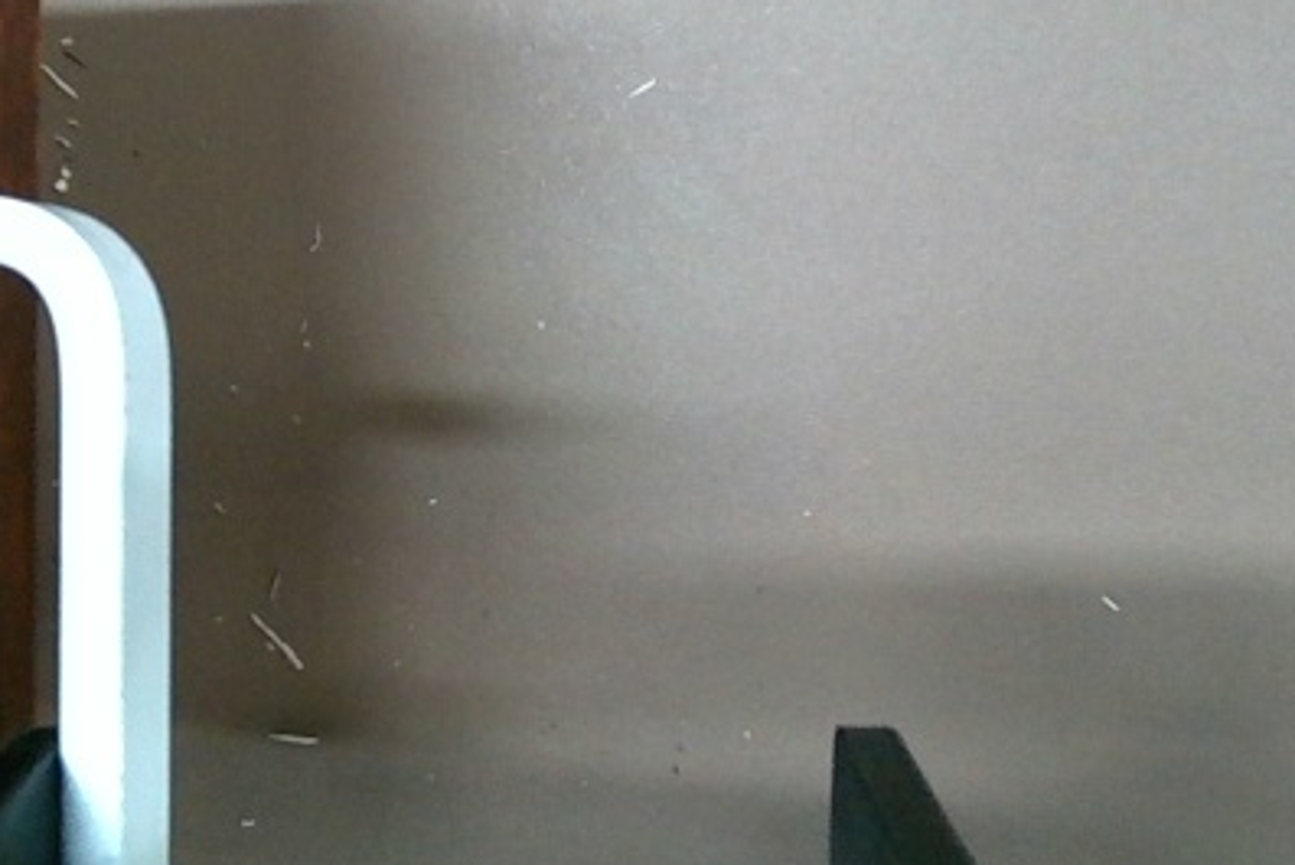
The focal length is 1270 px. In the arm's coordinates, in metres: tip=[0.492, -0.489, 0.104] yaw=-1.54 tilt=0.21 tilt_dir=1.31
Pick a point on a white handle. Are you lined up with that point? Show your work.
White handle: at (96, 288)
Where the gripper would land: (600, 567)
Gap right in the image ≈ -0.033 m
Gap up in the image ≈ 0.064 m
Image right, in the arm's axes = (cos(yaw), sin(yaw)) = (cos(-1.54), sin(-1.54)) = (0.031, -1.000)
Image up, in the arm's axes = (-sin(yaw), cos(yaw)) = (1.000, 0.031)
Move = gap right · image right + gap up · image up = -0.033 · (0.031, -1.000) + 0.064 · (1.000, 0.031) = (0.063, 0.035) m
New position = tip + move = (0.492, -0.489) + (0.063, 0.035) = (0.555, -0.454) m
Length of the move = √(0.063² + 0.035²) = 0.072 m
Lined up (within 0.02 m)? 0.072 ≥ 0.02, so no
